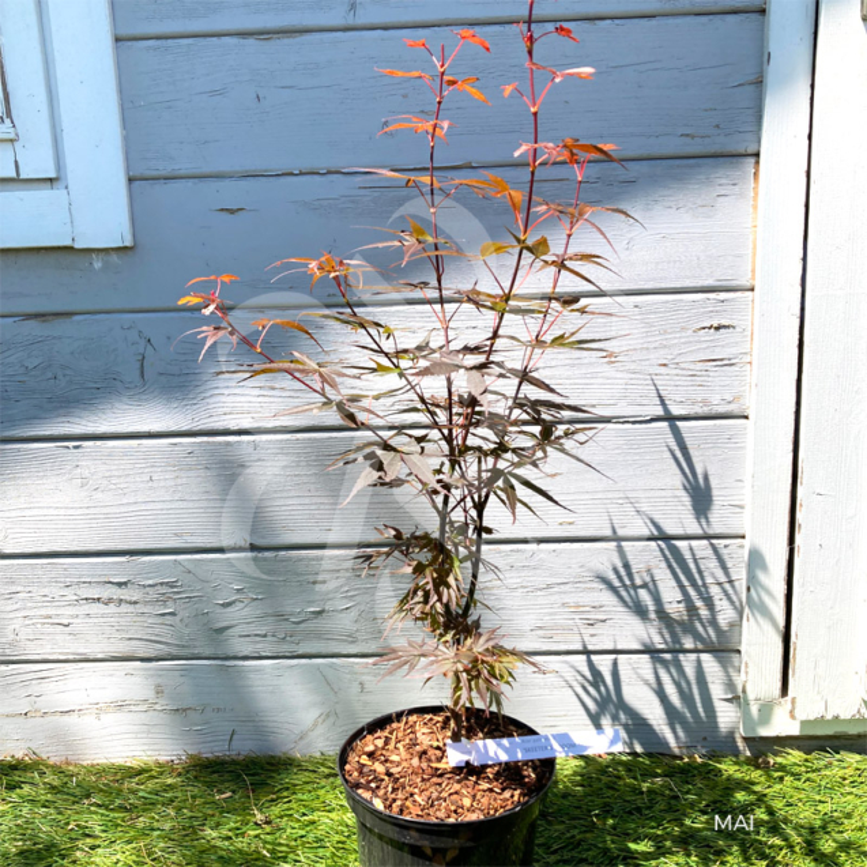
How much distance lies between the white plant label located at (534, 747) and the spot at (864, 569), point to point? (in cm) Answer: 41.4
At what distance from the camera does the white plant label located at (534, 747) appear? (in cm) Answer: 97.5
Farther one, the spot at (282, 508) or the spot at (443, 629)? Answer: spot at (282, 508)
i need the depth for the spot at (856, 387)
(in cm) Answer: 113.2
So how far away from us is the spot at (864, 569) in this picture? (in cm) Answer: 116.2
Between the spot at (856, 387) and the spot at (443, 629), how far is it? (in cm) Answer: 47.3
